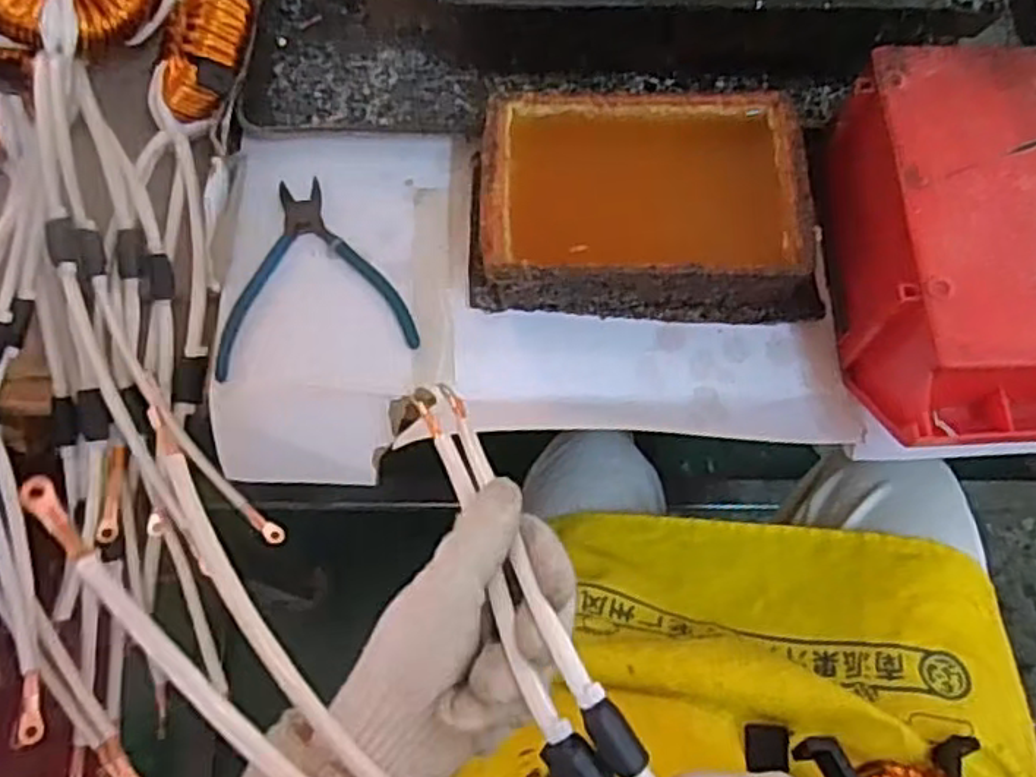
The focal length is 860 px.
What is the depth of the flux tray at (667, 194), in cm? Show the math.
Edges: (472, 207), (815, 209)
True span parallel to the image plane ≈ 22.4 cm
Span in the image = sqrt((815 - 472)^2 + (209 - 207)^2) = 343 px
Depth = focal length * true span / span in the image = 860 * 22.4 / 343 = 56.2 cm
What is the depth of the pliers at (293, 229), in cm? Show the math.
Edges: (217, 344), (420, 343)
True span parallel to the image plane ≈ 13.6 cm
Span in the image = sqrt((420 - 217)^2 + (344 - 343)^2) = 203 px
Depth = focal length * true span / span in the image = 860 * 13.6 / 203 = 57.6 cm
